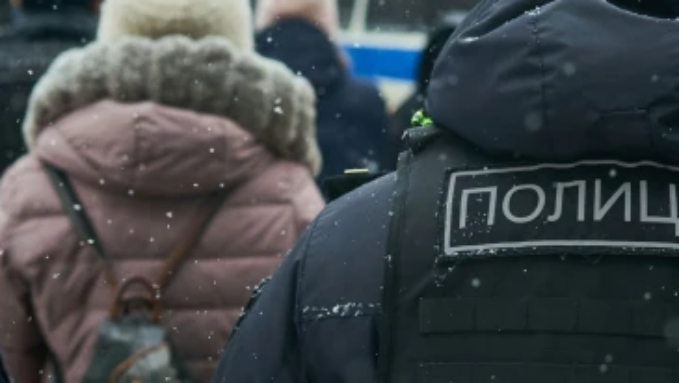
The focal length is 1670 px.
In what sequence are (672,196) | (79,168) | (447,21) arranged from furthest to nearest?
(447,21) > (79,168) > (672,196)

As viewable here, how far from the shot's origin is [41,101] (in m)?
3.77

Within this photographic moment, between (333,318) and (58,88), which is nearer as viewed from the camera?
(333,318)

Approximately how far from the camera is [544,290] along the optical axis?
1.98 meters

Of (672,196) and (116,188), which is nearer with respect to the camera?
(672,196)

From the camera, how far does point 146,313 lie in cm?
364

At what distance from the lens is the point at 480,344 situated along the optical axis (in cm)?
197

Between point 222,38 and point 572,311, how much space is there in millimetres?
2129

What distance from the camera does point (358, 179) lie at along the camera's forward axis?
2.21 m

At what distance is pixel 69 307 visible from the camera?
12.2ft

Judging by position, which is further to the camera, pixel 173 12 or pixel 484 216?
pixel 173 12

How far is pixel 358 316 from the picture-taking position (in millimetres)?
2021

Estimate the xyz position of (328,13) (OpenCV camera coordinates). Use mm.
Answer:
(-42, -659, 6217)

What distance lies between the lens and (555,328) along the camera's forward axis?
6.44ft

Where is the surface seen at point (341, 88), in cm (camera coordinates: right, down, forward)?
(1, -36, 588)

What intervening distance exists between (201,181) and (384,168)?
2.68 meters

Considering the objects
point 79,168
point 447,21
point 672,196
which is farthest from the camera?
point 447,21

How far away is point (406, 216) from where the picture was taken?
2.03 m

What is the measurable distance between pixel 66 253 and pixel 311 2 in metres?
2.58

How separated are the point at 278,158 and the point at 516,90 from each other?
1.90m

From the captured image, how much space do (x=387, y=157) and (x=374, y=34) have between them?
576cm

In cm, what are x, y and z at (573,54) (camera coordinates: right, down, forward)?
(27, -16, 191)

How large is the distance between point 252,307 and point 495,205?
0.35 meters
